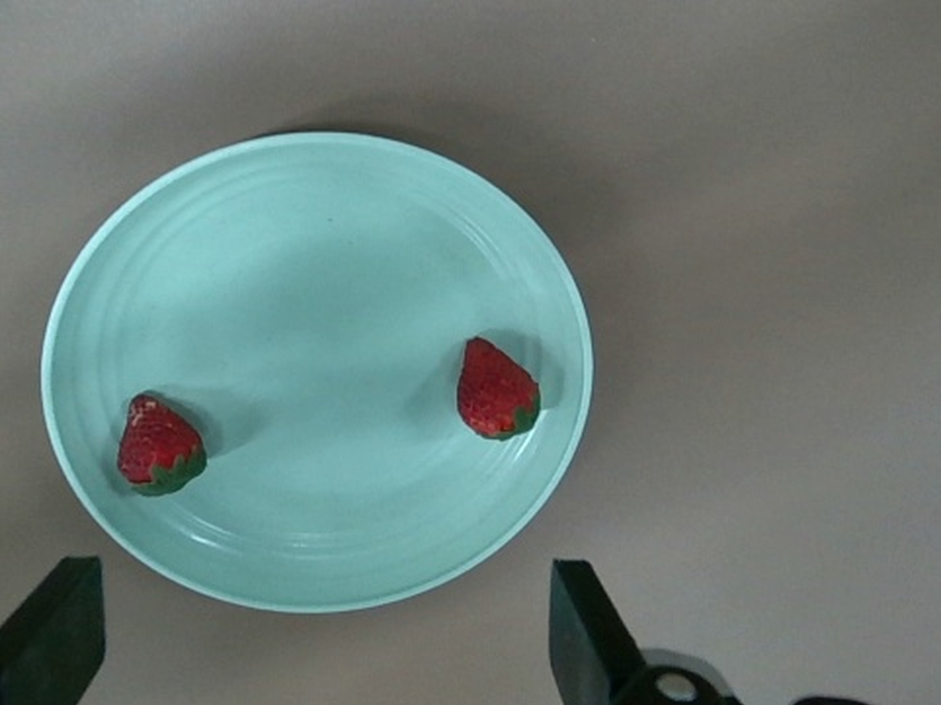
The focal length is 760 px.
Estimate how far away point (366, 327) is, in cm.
28.8
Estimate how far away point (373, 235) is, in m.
0.275
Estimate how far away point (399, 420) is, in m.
0.304
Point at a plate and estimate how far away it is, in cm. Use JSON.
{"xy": [315, 284], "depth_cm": 28.0}
